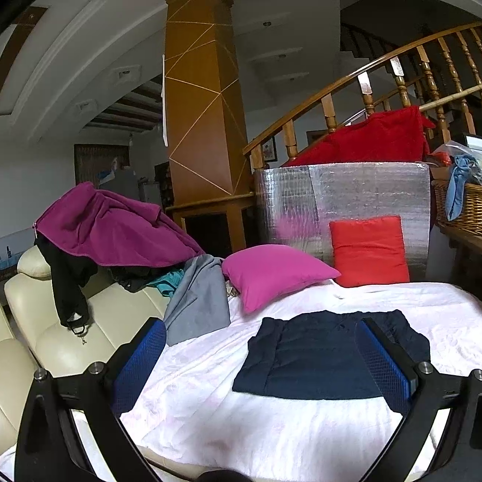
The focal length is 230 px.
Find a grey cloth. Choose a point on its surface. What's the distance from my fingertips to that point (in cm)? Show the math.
Where the fingertips would meet: at (258, 313), depth ≈ 13.1 cm
Grey cloth: at (200, 300), depth ≈ 83.7 cm
Forward = object depth − fingertip depth = 83.7 − 13.1 = 70.6 cm
Right of the fingertips ≈ -22.3 cm
Down from the fingertips ≈ 14.2 cm
Distance = √(forward² + right² + down²) = √(70.6² + (-22.3)² + 14.2²) = 75.4 cm
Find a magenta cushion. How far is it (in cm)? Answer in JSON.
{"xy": [277, 274], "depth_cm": 80.2}
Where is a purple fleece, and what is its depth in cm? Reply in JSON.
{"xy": [111, 230], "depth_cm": 64.5}
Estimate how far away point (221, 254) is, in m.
1.224
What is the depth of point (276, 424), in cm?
37.9
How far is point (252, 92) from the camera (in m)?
3.463
